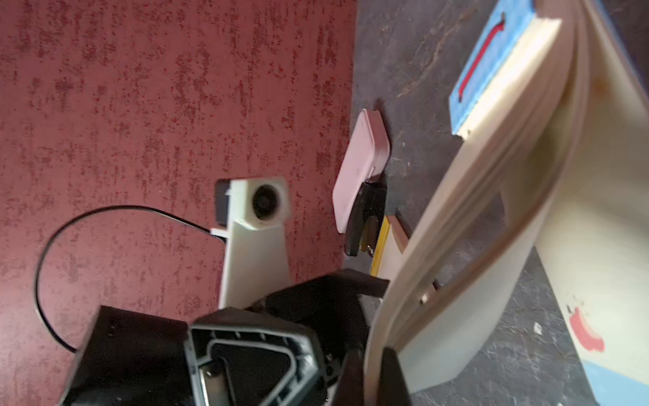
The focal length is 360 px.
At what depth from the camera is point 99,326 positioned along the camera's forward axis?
25.0 centimetres

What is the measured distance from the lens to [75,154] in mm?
636

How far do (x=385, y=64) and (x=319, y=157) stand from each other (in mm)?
267

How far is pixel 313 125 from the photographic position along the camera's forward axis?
725 millimetres

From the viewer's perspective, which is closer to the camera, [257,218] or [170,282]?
[257,218]

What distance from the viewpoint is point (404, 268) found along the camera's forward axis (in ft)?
0.32

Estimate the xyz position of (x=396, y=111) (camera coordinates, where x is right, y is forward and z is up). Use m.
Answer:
(0.100, 0.475, 0.117)

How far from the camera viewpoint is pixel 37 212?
0.63m

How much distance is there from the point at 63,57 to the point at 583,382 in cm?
77.6

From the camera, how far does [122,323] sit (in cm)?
25.7

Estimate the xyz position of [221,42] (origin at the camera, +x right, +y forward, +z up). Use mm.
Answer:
(-186, 667, 279)

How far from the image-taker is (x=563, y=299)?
151 mm

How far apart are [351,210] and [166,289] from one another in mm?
385

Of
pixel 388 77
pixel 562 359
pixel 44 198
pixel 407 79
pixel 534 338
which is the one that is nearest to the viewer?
pixel 562 359

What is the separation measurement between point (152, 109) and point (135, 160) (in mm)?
87

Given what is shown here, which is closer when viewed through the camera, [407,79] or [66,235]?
[407,79]

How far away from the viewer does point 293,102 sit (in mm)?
709

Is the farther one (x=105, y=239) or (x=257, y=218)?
(x=105, y=239)

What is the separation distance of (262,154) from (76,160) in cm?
29.5

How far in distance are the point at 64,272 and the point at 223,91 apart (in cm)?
37.9

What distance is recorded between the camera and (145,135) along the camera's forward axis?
657 millimetres

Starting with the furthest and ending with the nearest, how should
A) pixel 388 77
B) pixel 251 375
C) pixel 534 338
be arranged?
pixel 388 77, pixel 534 338, pixel 251 375

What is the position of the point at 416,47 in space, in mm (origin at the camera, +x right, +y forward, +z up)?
(114, 417, 178)
